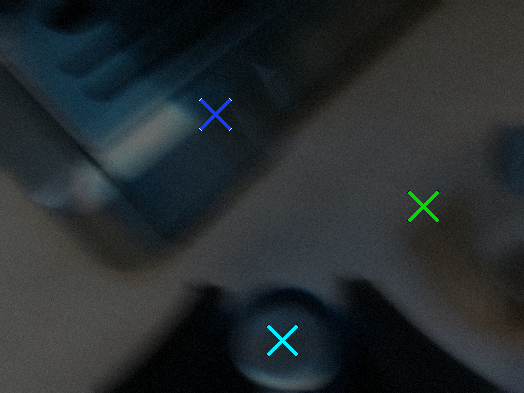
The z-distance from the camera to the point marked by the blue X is 16.6cm.
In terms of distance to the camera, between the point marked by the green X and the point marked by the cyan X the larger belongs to the point marked by the green X.
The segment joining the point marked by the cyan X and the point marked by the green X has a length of 12.1cm.
